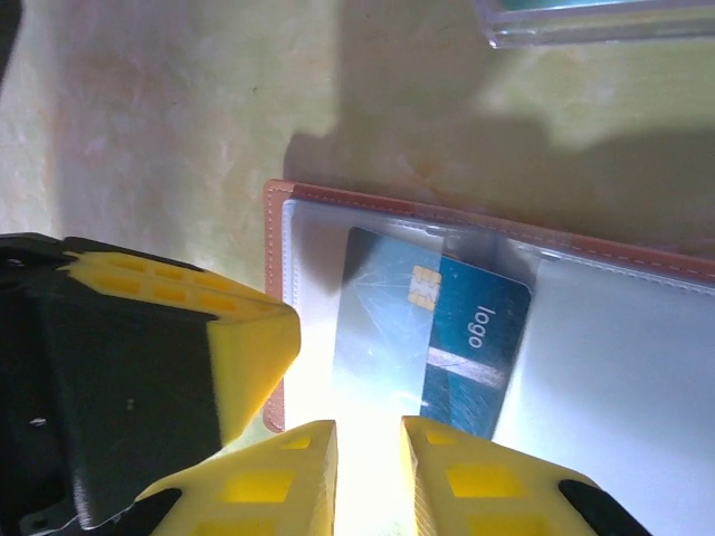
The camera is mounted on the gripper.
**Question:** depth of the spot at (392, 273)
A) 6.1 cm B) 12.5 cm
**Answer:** B

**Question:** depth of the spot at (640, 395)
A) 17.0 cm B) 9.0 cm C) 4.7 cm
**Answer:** B

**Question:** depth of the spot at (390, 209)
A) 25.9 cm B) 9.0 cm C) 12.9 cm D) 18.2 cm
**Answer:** C

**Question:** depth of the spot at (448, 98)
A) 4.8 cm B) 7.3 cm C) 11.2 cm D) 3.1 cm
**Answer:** C

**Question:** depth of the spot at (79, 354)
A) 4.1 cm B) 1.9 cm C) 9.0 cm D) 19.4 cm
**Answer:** C

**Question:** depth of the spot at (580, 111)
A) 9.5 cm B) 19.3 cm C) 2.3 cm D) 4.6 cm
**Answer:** A

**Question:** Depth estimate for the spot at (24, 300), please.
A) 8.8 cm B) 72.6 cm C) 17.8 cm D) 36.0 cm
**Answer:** A

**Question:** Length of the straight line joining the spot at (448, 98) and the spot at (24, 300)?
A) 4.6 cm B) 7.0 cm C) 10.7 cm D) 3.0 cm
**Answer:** C

